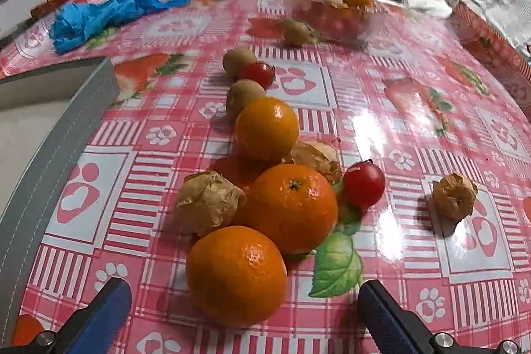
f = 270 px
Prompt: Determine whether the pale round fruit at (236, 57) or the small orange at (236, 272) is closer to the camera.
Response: small orange

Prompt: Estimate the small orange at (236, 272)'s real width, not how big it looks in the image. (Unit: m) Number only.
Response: 0.034

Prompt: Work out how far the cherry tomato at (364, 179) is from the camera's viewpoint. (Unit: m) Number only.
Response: 0.125

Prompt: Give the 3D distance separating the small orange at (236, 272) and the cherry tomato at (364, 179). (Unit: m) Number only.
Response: 0.081

